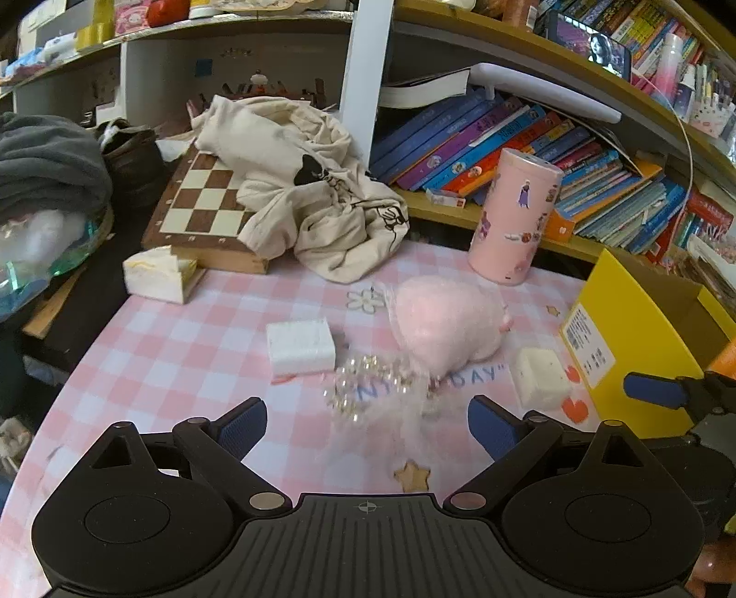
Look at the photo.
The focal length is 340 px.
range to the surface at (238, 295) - 13 in.
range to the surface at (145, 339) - 11 in.
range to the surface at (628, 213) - 19 in.
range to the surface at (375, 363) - 11 in.
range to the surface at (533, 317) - 15 in.
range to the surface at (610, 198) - 18 in.
